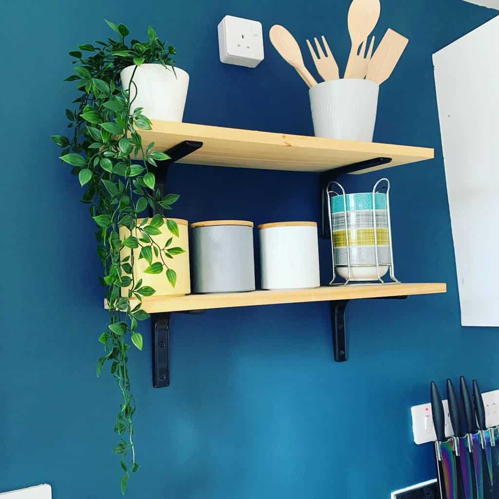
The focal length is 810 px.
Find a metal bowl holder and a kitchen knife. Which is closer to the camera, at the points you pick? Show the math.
Metal bowl holder: at (350, 266), depth ~ 138.8 cm
Kitchen knife: at (483, 427), depth ~ 160.5 cm
Depths: 138.8 < 160.5
Closer to the camera: metal bowl holder
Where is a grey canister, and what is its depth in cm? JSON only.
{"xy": [222, 256], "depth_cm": 125.8}
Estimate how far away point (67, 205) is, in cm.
130.2
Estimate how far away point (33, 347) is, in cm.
126.0
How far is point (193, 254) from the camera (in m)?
1.277
